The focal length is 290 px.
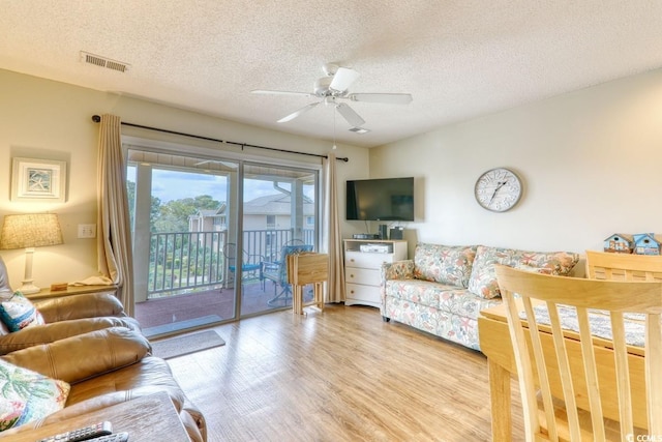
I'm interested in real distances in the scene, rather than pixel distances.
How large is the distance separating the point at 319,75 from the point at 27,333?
8.05 ft

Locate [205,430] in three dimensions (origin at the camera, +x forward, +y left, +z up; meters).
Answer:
(1.13, 0.49, -0.82)

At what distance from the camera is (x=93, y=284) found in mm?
2490

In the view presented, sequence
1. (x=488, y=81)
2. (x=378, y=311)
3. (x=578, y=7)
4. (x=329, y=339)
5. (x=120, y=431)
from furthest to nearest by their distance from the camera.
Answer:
(x=378, y=311), (x=329, y=339), (x=488, y=81), (x=578, y=7), (x=120, y=431)

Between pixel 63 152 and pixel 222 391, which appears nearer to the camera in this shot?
pixel 222 391

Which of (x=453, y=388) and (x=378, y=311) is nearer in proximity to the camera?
(x=453, y=388)

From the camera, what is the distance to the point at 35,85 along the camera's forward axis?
2416 mm

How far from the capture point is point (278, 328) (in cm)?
326

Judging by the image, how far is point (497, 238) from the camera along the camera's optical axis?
10.8 feet

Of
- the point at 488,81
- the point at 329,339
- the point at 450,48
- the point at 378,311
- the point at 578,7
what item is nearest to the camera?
the point at 578,7

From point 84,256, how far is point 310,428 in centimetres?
251

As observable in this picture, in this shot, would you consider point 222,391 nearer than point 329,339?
Yes

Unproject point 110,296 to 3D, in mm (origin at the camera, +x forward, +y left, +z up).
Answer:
(2148, 1644, -562)

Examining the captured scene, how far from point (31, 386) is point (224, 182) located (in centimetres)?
268

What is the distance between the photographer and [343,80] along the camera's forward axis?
1.97 m

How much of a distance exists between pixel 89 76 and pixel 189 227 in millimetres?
1597

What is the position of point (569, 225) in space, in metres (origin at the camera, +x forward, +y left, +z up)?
(2.78, -2.29, -0.04)

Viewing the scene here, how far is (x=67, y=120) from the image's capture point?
2553 mm

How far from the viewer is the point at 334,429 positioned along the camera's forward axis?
5.58 ft

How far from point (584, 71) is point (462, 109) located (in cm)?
103

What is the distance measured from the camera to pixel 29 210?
2.38 metres

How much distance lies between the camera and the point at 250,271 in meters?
3.74

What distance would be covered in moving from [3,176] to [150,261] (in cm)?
130
